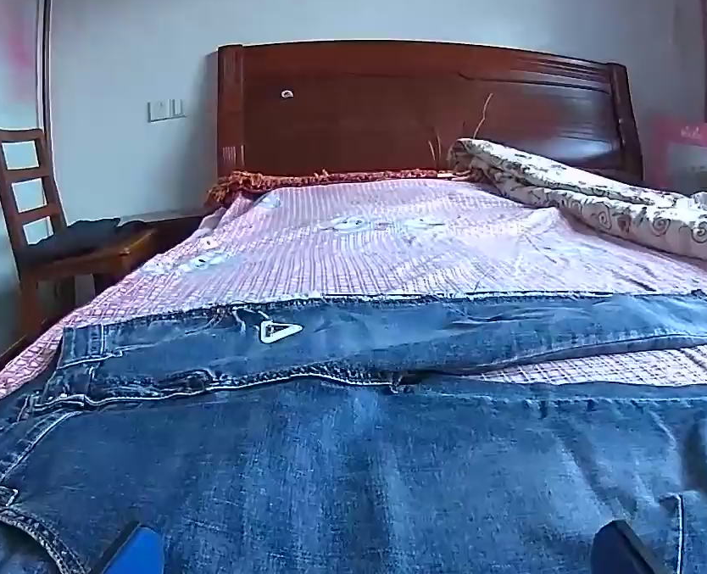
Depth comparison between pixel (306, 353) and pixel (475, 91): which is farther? Farther: pixel (475, 91)
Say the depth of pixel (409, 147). 1.98m, roughly.
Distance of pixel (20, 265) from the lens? Estimated at 1.30m.
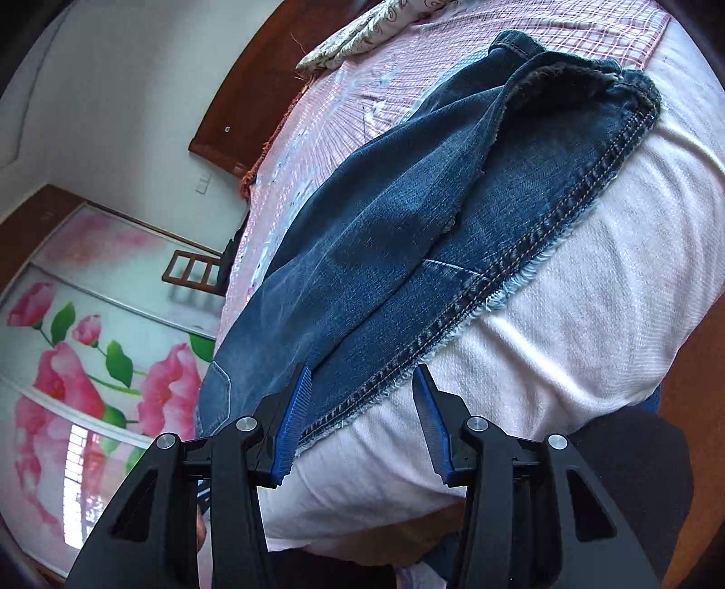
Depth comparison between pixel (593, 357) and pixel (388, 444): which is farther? Farther: pixel (388, 444)
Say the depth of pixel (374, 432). 0.14m, roughly.
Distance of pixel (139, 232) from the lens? Estimated at 1.70m.
